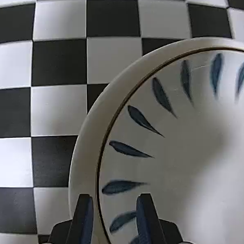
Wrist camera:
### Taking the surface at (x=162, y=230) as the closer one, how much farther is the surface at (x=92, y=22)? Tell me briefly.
Estimated 100 mm.

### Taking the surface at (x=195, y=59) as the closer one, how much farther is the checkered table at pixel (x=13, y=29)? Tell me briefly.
Estimated 24 mm.

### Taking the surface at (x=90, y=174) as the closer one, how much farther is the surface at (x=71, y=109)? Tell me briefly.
Estimated 50 mm.

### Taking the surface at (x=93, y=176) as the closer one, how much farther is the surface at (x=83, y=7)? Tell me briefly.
Estimated 53 mm.

